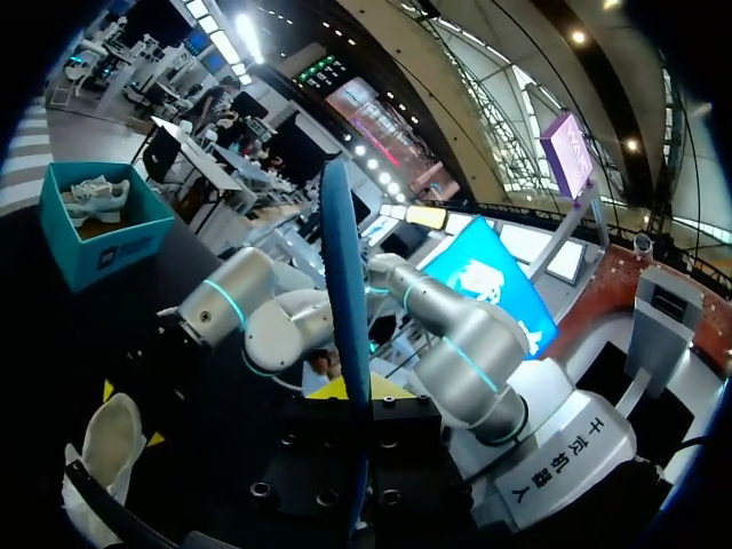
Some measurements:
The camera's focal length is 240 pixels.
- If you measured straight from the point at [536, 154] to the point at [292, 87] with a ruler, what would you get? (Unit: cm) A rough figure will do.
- around 659 centimetres
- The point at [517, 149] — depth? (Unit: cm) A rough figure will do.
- around 397 centimetres
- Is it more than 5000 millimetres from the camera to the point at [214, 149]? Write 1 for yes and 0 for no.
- 0
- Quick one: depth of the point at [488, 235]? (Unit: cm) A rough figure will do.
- around 125 centimetres
